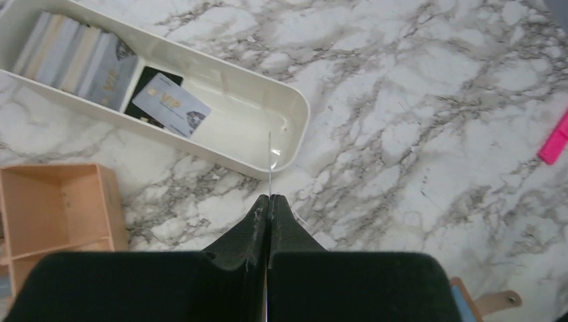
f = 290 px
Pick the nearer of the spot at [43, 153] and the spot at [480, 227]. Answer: The spot at [43, 153].
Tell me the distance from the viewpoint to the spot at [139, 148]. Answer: 36.6 centimeters.
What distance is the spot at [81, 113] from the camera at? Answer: 36.3 centimeters.
